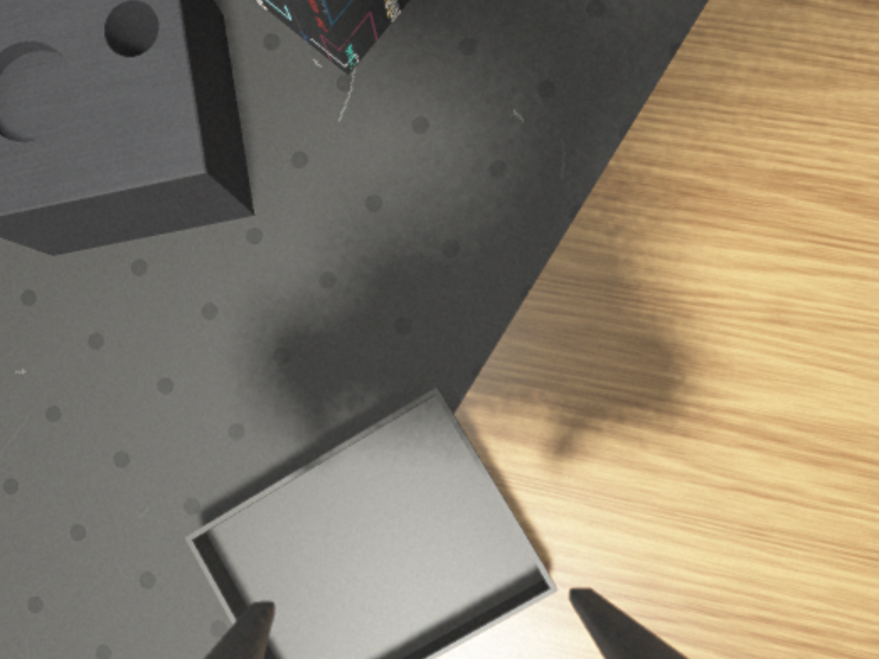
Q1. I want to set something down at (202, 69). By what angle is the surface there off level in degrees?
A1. 90

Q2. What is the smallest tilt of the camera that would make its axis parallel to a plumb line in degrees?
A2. 7

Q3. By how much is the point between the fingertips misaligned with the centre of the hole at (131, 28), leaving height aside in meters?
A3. 0.171

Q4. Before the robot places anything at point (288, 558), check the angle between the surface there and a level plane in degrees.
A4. 0

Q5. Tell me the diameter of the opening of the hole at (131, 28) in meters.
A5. 0.016

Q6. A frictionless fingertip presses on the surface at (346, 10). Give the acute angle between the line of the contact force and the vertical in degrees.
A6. 90

